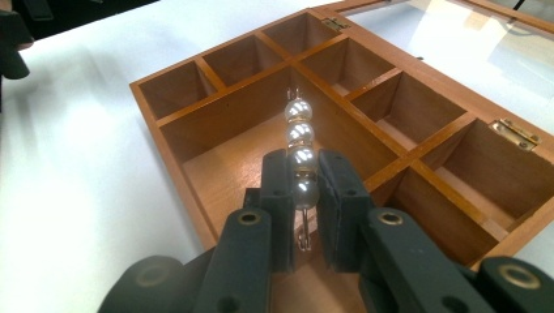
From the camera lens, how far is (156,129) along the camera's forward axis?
0.207m

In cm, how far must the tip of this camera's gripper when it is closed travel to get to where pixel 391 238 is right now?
5.5

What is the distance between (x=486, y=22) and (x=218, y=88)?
0.304 metres

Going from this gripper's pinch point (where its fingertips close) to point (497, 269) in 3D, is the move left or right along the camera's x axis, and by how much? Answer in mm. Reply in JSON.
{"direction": "right", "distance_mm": 34}

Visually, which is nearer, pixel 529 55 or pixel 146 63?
pixel 529 55

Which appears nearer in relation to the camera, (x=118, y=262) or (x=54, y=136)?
(x=118, y=262)

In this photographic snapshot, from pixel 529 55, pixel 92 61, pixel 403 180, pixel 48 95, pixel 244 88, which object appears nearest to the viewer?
pixel 403 180

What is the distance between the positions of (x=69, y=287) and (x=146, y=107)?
0.139m

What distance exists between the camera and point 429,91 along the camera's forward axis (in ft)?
0.676

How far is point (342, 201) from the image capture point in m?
0.073

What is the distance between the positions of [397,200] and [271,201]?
0.480ft

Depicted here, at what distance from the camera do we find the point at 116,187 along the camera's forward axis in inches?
9.53

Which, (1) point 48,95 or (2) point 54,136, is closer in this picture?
(2) point 54,136

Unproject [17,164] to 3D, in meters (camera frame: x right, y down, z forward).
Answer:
(-0.248, 0.009, 0.271)

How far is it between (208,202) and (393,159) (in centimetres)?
13.8

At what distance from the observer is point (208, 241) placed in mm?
148

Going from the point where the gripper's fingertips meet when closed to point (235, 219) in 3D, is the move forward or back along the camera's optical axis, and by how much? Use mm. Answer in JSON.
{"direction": "back", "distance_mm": 43}

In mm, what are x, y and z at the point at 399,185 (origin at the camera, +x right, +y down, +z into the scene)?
(79, 19, 184)

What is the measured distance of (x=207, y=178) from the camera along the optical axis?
0.773 ft

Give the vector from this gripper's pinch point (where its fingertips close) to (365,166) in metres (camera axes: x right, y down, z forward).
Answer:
(0.056, 0.001, 0.094)

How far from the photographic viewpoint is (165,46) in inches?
14.58

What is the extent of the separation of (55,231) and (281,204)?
234mm

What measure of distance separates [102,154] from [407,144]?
275 millimetres

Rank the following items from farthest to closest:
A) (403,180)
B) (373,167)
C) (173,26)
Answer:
(173,26) > (373,167) > (403,180)

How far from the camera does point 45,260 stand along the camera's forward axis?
209 millimetres

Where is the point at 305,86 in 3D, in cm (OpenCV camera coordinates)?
(2.3, -5.7, 23.2)

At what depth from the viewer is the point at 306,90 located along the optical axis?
232 mm
